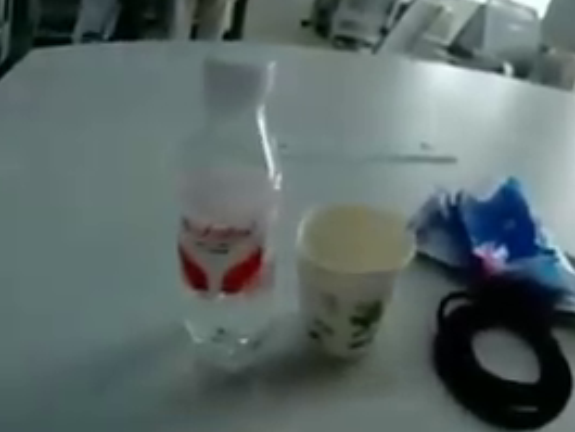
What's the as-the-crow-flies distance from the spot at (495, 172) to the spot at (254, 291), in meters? 0.460
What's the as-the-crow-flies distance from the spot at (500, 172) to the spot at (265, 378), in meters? 0.465
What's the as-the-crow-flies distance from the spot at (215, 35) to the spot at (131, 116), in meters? 2.272
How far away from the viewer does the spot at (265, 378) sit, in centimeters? 27.6
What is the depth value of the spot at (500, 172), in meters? 0.584
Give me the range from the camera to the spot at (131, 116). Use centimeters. 60.2
